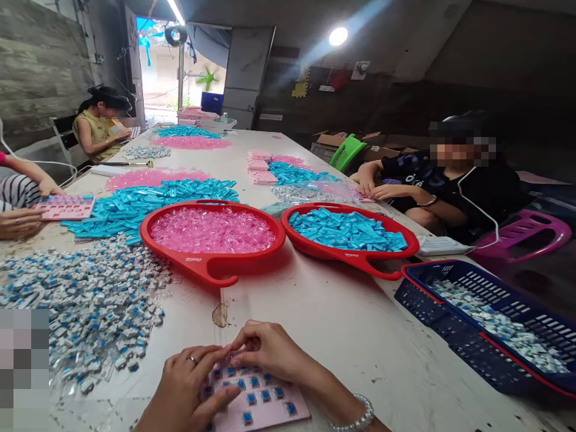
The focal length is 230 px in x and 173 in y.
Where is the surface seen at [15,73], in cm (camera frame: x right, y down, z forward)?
(-150.0, -105.6, 85.5)

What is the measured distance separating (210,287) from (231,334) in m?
0.11

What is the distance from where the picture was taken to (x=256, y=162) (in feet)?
3.83

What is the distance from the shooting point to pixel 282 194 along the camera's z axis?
0.95 metres

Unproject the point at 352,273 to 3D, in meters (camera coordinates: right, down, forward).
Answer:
(0.147, 0.187, 0.656)

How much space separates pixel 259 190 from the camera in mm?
960

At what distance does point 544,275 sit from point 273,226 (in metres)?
2.80

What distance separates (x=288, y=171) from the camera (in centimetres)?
116.9

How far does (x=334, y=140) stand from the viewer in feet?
11.01

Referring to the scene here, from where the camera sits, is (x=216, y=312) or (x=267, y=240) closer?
(x=216, y=312)

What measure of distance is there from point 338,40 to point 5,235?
4249 mm

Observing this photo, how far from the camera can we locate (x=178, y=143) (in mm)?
1356

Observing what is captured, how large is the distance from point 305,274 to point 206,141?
4.439ft

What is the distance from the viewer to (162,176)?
83.5 cm

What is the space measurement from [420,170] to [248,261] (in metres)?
1.10

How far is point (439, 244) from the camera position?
0.83m

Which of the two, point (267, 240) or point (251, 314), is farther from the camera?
point (267, 240)

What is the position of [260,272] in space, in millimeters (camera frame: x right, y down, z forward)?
(-63, 163, 519)

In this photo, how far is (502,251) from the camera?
2.18 meters

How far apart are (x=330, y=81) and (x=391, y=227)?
382.7cm
